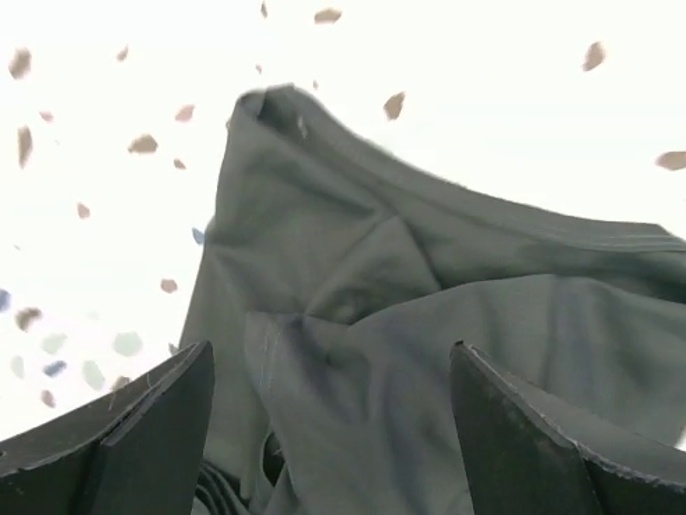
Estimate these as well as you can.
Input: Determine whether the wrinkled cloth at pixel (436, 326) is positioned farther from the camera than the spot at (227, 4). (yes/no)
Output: No.
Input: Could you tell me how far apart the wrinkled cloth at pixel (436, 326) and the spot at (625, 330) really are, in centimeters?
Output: Roughly 7.6 centimetres in a straight line.
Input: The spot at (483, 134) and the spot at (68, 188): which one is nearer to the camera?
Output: The spot at (483, 134), it seems.
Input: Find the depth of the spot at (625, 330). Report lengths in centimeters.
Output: It's about 22.0 centimetres away.
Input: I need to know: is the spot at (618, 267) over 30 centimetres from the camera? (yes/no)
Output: No.
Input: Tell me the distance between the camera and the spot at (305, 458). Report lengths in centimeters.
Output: Roughly 23.3 centimetres.
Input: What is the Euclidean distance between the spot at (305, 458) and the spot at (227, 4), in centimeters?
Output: Around 21.4 centimetres, point to point.
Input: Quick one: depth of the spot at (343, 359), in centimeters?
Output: The spot at (343, 359) sits about 24.0 centimetres away.
